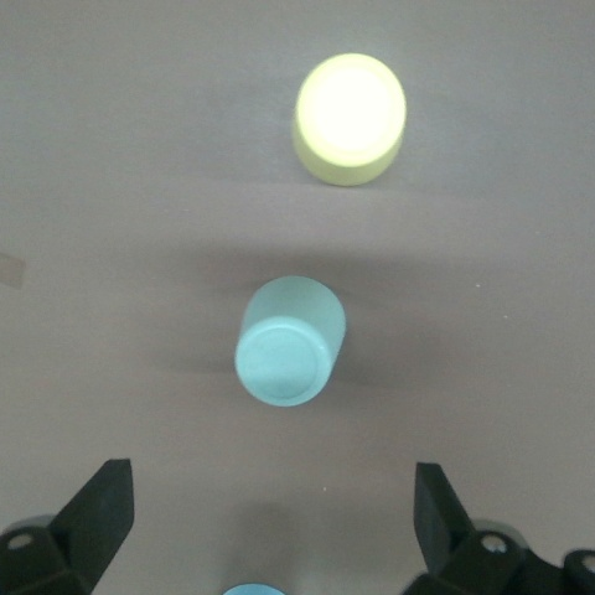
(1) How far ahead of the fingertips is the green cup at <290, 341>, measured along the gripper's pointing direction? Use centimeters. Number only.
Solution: 11.6
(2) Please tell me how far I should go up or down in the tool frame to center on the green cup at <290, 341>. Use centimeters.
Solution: up by 2.2
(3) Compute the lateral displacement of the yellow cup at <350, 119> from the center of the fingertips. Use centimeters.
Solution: right by 3.2
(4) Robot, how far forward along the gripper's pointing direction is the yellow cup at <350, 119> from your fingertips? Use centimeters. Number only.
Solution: 10.1
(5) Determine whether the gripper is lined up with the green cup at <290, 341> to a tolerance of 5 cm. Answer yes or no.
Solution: yes
